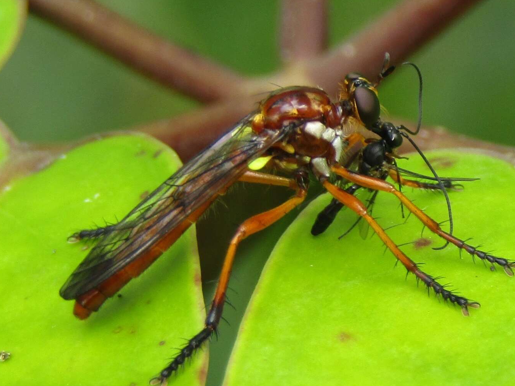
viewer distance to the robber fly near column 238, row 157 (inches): 1.6
